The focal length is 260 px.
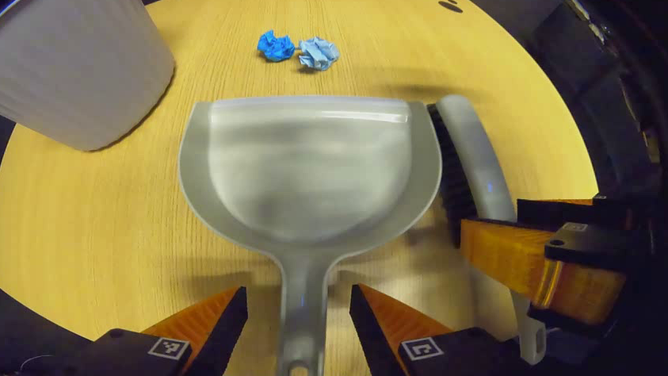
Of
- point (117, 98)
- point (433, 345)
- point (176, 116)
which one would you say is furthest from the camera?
point (176, 116)

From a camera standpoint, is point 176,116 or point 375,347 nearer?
point 375,347

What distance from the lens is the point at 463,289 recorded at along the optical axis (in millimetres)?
177

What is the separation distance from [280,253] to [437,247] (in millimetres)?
124

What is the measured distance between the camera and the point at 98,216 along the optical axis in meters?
0.17

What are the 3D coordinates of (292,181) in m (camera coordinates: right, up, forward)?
(-0.030, 0.006, 0.183)

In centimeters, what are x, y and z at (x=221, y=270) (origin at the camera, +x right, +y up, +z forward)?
(-8.3, -7.1, 16.7)

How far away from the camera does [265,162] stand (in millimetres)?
184

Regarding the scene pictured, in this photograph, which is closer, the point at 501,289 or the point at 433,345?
the point at 433,345

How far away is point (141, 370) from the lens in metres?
0.04

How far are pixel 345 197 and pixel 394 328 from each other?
0.367ft

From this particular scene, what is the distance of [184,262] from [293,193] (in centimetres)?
10.8

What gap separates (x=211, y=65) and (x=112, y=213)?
0.669ft

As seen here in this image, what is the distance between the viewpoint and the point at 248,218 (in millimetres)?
172

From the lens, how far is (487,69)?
0.26 meters

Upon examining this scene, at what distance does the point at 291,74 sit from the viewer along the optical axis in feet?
0.74

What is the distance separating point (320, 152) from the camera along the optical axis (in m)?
0.19

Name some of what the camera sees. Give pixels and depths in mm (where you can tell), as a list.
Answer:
- grey dustpan [309,167]: 186 mm
- white ribbed garbage bin [66,63]
- grey broom [474,143]
- wooden table [106,230]: 164 mm
